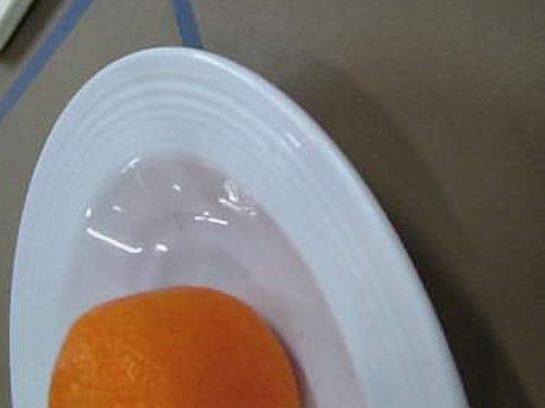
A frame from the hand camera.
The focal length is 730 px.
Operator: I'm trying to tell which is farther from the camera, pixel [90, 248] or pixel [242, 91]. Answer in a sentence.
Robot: Pixel [90, 248] is further away.
